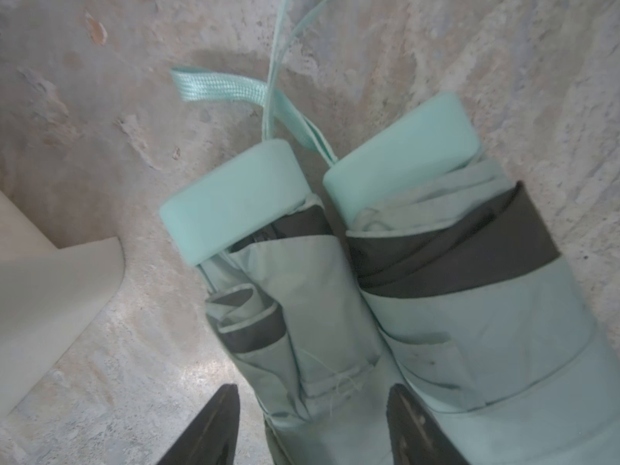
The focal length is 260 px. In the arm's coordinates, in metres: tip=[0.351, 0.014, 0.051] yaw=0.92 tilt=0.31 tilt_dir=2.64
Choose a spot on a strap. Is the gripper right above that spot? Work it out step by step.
Strap: at (201, 84)
Going straight down, the gripper lands at: (312, 394)
Offset right in the picture ~ -0.047 m
Offset up in the picture ~ 0.108 m
Picture right, in the arm's axes = (cos(yaw), sin(yaw)) = (cos(0.92), sin(0.92)) = (0.606, 0.796)
Picture up, in the arm's axes = (-sin(yaw), cos(yaw)) = (-0.796, 0.606)
Move = offset right * picture right + offset up * picture up = -0.047 * (0.606, 0.796) + 0.108 * (-0.796, 0.606) = (-0.114, 0.028) m
Goal = tip + move = (0.351, 0.014) + (-0.114, 0.028) = (0.237, 0.042) m
Length of the move = sqrt((-0.114)**2 + 0.028**2) = 0.117 m
Lined up (within 0.02 m)? 0.117 >= 0.02, so no
